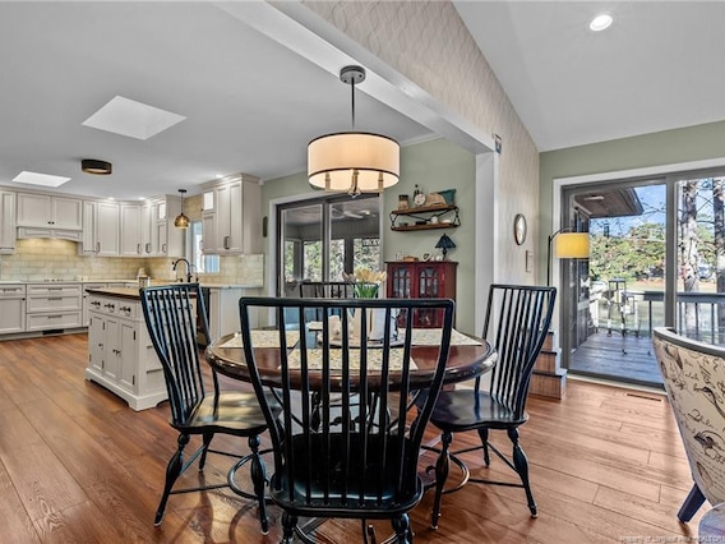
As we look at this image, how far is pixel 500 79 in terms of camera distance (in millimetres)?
3475

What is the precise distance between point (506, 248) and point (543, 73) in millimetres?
1428

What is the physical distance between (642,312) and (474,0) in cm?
320

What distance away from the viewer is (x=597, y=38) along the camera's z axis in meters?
2.95

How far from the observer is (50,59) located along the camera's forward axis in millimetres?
2439

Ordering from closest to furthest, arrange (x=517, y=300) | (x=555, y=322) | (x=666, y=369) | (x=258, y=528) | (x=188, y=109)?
(x=666, y=369), (x=258, y=528), (x=517, y=300), (x=188, y=109), (x=555, y=322)

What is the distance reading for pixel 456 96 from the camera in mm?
2825

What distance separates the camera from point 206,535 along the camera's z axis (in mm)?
1645

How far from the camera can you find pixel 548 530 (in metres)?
1.73

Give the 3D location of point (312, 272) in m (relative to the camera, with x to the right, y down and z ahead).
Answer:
(-0.69, 0.01, 5.47)

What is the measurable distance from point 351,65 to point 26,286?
6455 millimetres

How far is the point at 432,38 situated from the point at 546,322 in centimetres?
191

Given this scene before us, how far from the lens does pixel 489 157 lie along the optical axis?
329cm

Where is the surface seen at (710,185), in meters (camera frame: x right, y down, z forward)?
(2.99, -0.74, 3.61)

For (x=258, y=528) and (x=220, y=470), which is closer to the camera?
(x=258, y=528)

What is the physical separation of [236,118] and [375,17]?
1774 millimetres

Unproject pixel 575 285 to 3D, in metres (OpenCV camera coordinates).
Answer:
(2.21, 0.14, 4.32)

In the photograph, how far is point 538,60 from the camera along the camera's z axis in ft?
10.6

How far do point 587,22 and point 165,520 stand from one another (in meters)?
3.82

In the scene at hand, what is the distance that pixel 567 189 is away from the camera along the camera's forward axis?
424cm

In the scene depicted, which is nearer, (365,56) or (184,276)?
(365,56)

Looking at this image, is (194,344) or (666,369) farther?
(194,344)

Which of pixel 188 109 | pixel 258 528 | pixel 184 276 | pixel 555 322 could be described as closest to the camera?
pixel 258 528
